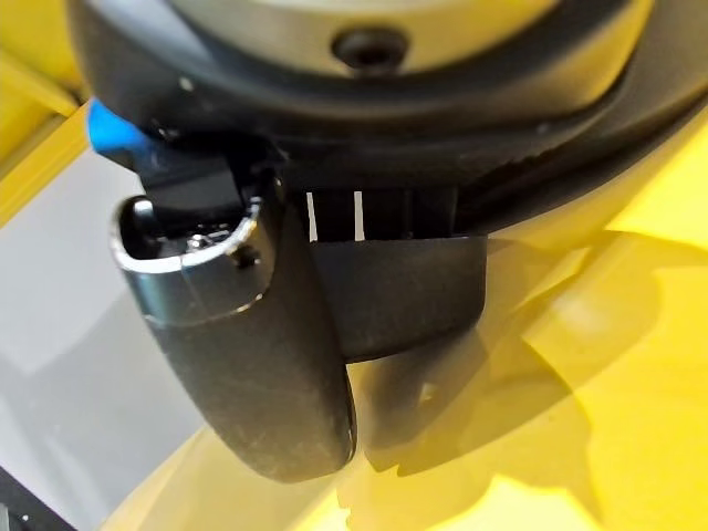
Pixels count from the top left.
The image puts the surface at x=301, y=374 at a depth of 6.6 cm.
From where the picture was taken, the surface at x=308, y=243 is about 6.9 cm away.
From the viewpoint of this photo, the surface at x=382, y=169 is 6.3 cm away.
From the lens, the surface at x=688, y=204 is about 8.8 cm away.
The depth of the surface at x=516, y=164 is 9.8 cm.
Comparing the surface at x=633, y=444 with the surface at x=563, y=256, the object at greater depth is the surface at x=563, y=256.
